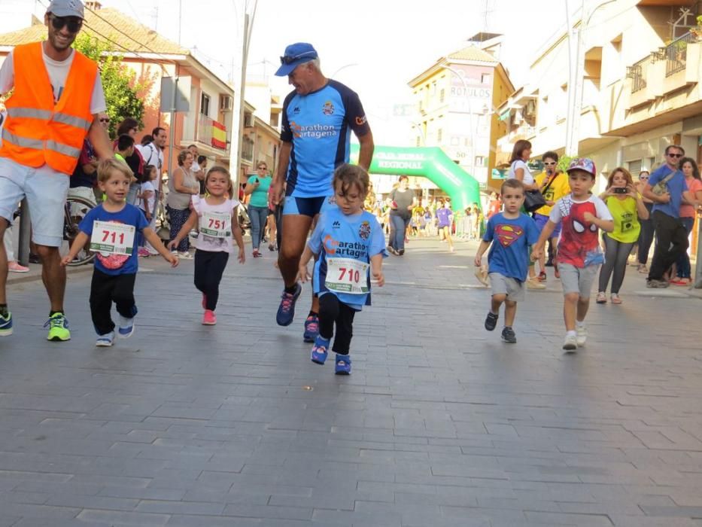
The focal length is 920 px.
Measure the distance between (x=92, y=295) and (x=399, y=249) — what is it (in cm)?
1524

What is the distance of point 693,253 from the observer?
942 inches

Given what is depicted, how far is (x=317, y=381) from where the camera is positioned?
5.52 meters

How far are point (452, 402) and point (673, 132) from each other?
76.0 ft

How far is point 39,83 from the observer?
6172 millimetres

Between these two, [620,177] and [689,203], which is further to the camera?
[689,203]

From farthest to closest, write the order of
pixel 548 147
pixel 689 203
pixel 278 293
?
pixel 548 147, pixel 689 203, pixel 278 293

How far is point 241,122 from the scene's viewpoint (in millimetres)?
25531

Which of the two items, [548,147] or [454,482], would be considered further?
[548,147]

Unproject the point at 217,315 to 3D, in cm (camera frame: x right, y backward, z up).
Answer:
(-121, -829, -47)

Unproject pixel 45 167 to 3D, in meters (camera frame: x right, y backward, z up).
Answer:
(-2.08, -6.24, 0.65)

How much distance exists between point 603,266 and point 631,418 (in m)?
6.73

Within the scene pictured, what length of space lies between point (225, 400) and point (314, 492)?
5.08 ft

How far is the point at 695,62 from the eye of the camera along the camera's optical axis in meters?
21.9

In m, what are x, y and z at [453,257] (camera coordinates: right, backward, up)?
(2.43, -21.73, 0.15)

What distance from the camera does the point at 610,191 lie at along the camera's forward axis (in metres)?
10.8

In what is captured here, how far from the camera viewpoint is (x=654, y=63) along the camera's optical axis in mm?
24922

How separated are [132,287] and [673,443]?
3684mm

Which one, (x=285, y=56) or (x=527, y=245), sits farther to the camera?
(x=527, y=245)

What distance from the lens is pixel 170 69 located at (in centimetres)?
4438

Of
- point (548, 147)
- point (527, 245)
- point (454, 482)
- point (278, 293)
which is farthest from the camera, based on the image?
point (548, 147)

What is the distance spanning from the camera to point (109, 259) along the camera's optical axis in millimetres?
6258

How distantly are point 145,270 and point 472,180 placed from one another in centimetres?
3050
